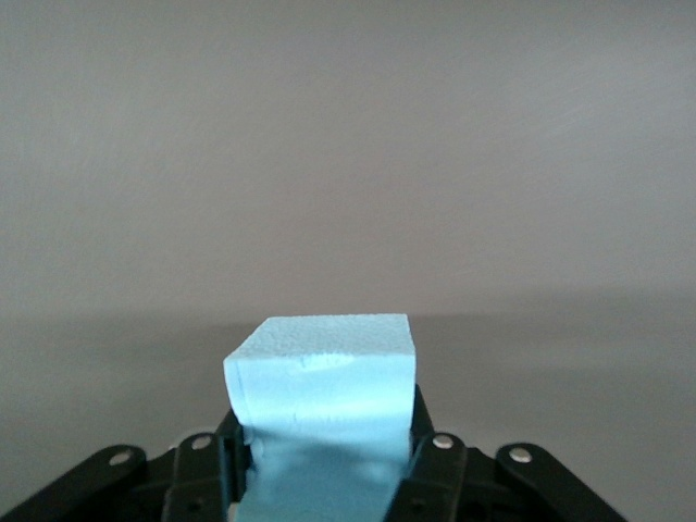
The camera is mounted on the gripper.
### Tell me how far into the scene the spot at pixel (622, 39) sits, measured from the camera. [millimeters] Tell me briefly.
About 252 millimeters from the camera.

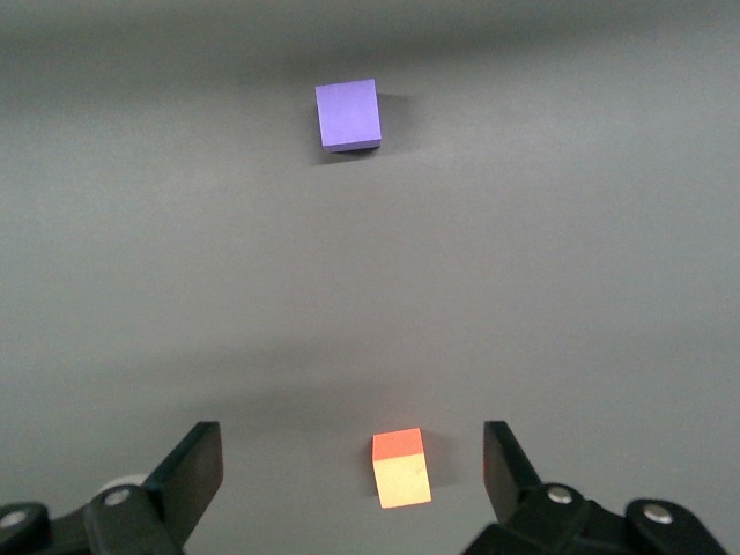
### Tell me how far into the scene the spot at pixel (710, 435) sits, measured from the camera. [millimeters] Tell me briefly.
About 571 millimeters from the camera.

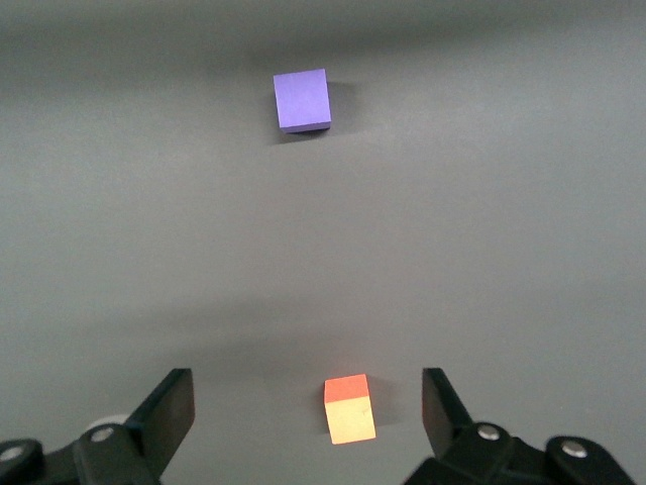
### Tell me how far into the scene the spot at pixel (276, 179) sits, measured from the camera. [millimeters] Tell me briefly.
About 530 millimeters from the camera.

